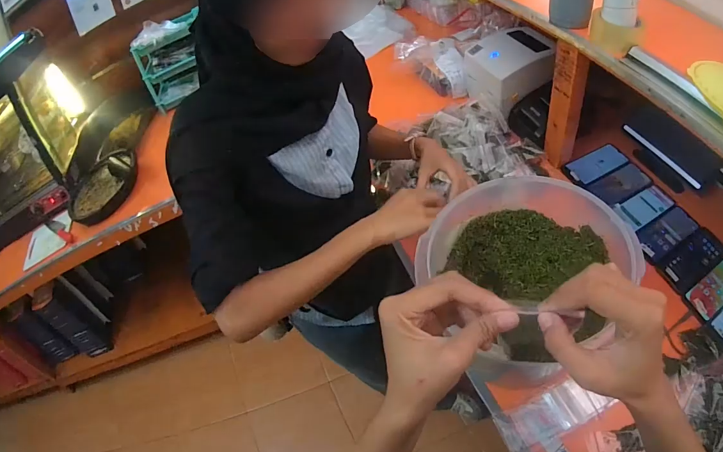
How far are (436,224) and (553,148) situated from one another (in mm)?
464

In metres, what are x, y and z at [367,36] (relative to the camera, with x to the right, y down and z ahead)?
(-0.005, -0.656, 1.271)

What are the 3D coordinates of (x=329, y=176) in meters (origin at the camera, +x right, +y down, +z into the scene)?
(-0.046, -0.068, 0.550)

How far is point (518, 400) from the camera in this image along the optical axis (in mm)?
517

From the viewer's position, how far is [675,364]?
44.5 centimetres

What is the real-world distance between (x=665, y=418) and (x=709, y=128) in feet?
1.311

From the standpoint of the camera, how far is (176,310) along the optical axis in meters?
1.689

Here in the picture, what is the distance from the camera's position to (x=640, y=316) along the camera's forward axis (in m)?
0.198

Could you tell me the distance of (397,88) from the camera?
1.044 m

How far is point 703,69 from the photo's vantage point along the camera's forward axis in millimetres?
382

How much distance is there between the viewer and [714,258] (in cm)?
52.4

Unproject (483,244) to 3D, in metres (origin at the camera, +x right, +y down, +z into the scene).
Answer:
(0.165, 0.027, 0.518)

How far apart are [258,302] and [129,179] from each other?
984 millimetres

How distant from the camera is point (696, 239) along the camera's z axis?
56.0 centimetres

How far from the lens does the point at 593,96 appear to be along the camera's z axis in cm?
86.9
